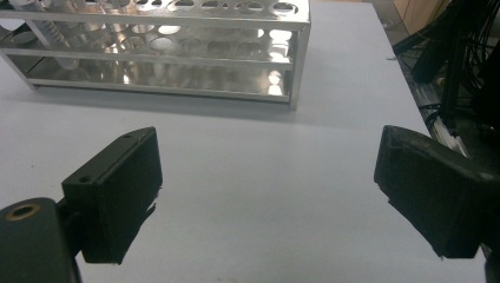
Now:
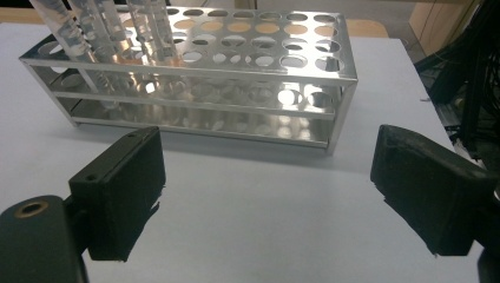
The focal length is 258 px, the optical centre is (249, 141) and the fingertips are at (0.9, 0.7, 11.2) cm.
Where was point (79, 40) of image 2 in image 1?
out of view
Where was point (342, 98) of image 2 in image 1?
[298, 44]
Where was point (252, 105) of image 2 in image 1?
[215, 57]
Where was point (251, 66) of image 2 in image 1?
[209, 13]
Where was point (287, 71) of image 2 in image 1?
[243, 16]
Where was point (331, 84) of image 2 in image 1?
[287, 29]
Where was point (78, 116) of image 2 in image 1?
[35, 77]
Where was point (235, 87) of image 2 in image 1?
[195, 38]
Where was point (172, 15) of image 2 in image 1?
out of view
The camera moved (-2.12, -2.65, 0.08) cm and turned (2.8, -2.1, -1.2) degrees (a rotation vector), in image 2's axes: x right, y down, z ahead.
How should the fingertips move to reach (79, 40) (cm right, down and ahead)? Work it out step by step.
Match in image 1: out of view, so can't triangulate
Depth ≈ 18.7 cm
Right of the camera ≈ -12.5 cm
Down from the camera ≈ -7.5 cm
Offset = (right, down, depth) − fingertips = (-12.5, -7.5, 18.7) − (0.9, 0.7, 11.2) = (-13.4, -8.2, 7.5) cm
Between the fingers? no
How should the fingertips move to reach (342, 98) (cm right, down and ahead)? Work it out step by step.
Match in image 1: (298, 44)
Lens distortion: small
With the camera's turn undone = (298, 44) rotated by (-2.8, 2.1, 1.2) degrees = (309, 59)
Disparity in y = 59 − 98 = -39 px
Pixels from centre = 59 − 141 = -82 px
Depth = (focal length × move down − pixels from centre × move ahead) ÷ disparity = (258 × (-2.65) − (-82) × 0.08) ÷ (-39) = (-683.7 − (-6.56)) ÷ (-39) = -677.14 ÷ (-39) = 17.4 cm
Right of the camera = (x − centre x) × depth ÷ focal length = (342 − 249) × 17.4 ÷ 258 = 6.3 cm
Down from the camera = (y − centre y) × depth ÷ focal length = (98 − 141) × 17.4 ÷ 258 = -2.9 cm
Offset = (right, down, depth) − fingertips = (6.3, -2.9, 17.4) − (0.9, 0.7, 11.2) = (5.4, -3.6, 6.2) cm
Between the fingers? no
